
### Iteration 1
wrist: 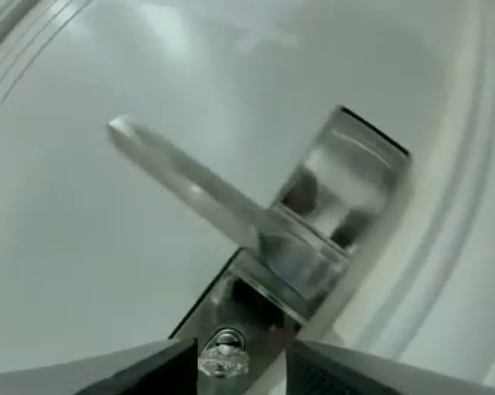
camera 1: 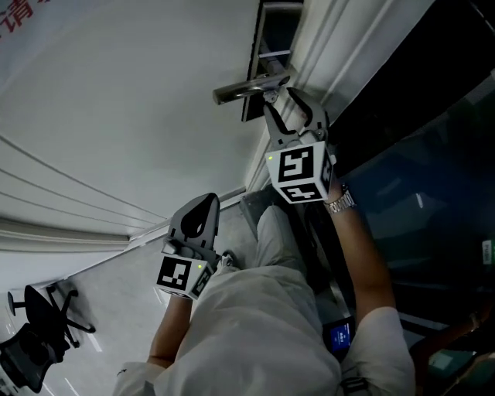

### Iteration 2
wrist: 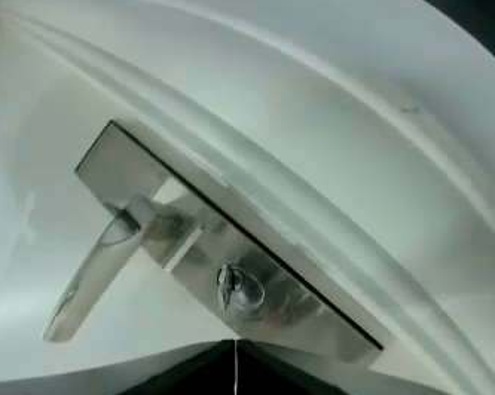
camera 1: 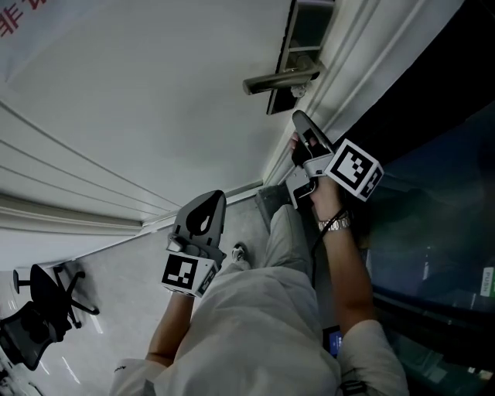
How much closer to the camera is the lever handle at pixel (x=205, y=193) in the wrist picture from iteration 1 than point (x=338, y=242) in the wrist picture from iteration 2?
4.3 cm

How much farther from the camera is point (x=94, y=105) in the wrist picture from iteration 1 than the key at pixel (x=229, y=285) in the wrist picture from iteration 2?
3.4 cm

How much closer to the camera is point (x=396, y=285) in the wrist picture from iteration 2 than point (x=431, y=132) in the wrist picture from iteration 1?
4.2 cm

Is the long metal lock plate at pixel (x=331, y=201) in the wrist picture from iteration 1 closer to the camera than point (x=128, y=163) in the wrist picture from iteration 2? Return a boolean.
true

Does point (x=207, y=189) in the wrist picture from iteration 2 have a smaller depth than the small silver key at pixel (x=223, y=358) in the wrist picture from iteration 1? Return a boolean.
false

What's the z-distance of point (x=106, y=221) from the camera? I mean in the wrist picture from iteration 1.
16.6 cm

